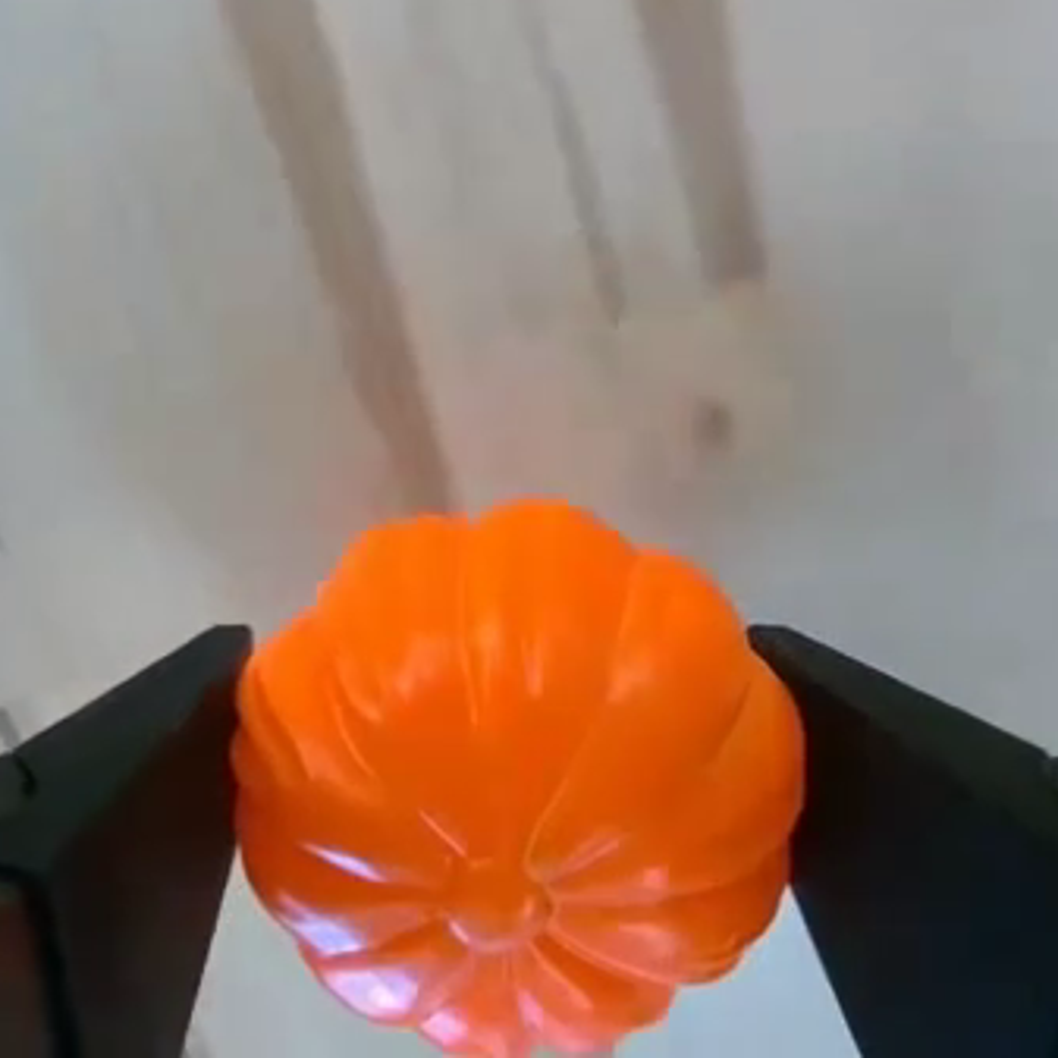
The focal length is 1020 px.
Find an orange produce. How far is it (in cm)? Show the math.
Pixel: (519, 739)
Edge pixels: (241, 791), (802, 765)
Apparent size = sqrt((802 - 241)^2 + (791 - 765)^2) = 562 px
Real size ≈ 4.8 cm
Depth = focal length * real size / apparent size = 1020 * 4.8 / 562 = 8.7 cm
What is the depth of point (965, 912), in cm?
7.1
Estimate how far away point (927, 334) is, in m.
0.125
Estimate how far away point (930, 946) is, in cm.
7.5
